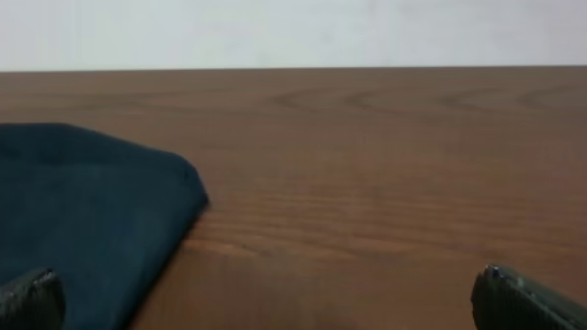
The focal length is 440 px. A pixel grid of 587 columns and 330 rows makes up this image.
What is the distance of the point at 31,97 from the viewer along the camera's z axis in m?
0.55

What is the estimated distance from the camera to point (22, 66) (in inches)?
23.93

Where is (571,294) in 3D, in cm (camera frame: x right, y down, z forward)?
(18.1, 8.4, 29.8)

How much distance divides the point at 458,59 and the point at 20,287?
0.61 meters

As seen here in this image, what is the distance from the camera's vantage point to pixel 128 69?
23.90 inches

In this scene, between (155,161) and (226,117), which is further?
(226,117)

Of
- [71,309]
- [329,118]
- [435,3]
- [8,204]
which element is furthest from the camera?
[435,3]

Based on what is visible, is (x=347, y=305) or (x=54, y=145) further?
(x=54, y=145)

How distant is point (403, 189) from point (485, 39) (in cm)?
31.1

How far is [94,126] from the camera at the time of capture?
480 millimetres

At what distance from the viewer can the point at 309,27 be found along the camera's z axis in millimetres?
569

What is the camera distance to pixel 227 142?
0.45 metres

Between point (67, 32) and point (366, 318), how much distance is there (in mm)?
541

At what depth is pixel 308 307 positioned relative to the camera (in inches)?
11.38

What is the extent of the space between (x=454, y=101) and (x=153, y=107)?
14.05 inches

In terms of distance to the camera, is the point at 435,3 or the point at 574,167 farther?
the point at 435,3

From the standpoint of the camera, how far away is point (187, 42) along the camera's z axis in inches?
22.94

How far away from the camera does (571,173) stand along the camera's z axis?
40.2 cm

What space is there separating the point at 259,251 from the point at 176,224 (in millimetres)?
65

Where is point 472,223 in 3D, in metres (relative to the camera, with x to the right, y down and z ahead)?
(0.139, 0.045, 0.351)

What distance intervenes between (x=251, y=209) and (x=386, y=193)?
4.56 inches

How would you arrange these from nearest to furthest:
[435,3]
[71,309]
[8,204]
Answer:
[71,309]
[8,204]
[435,3]

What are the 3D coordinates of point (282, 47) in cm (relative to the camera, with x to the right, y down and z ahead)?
(-1.5, -16.0, 58.5)
